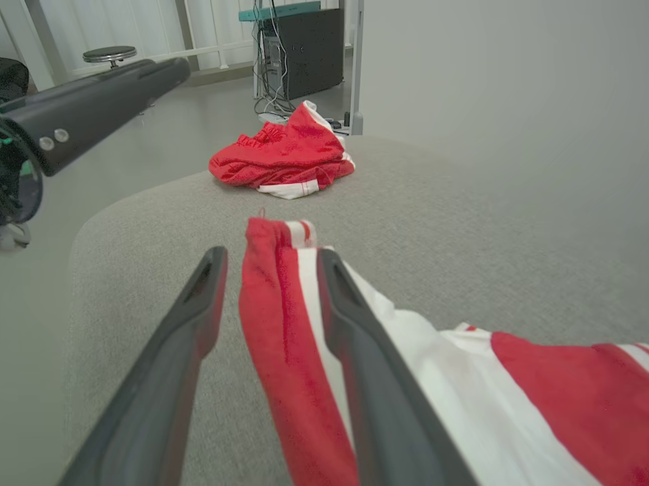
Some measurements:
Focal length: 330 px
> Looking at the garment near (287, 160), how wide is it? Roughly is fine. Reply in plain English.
13 cm
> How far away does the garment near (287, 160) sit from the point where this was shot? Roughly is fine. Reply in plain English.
Roughly 38 cm from the viewpoint.
